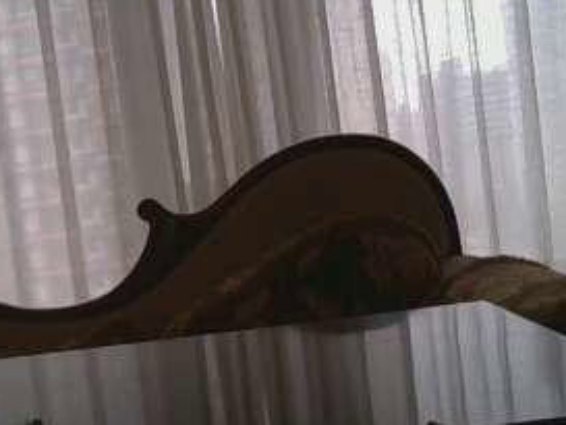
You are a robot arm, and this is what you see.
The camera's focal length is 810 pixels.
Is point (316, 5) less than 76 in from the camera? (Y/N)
N
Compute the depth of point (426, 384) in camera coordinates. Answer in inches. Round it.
26 in.
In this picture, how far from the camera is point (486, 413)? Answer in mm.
The depth is 573 mm.
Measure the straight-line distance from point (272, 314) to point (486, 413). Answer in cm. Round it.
Just about 134 cm.
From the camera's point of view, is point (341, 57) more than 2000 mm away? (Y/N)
Y
